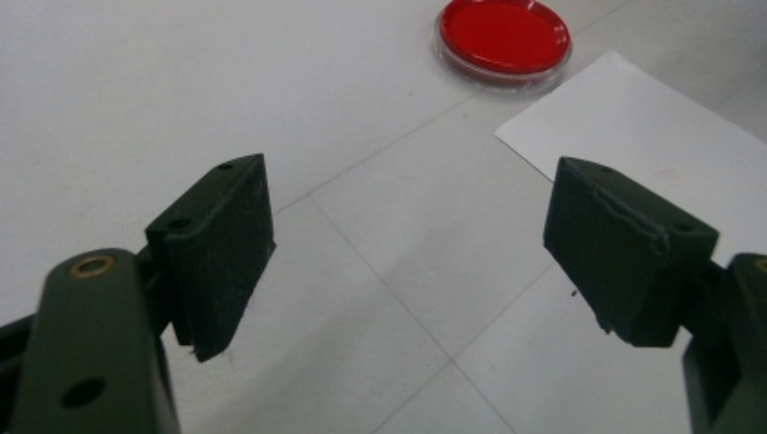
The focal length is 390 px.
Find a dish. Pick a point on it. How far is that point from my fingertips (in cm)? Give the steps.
Where the fingertips would meet: pixel (400, 200), depth ≈ 10.8 cm
Dish: pixel (505, 37), depth ≈ 22.7 cm
Forward = object depth - fingertip depth = 22.7 - 10.8 = 11.9 cm
Right of the fingertips ≈ 6.6 cm
Down from the fingertips ≈ -10.0 cm
Total distance = √(forward² + right² + down²) = √(11.9² + 6.6² + (-10.0)²) = 16.9 cm
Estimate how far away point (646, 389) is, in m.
0.140
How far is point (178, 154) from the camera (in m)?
0.187
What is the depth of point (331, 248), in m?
0.165
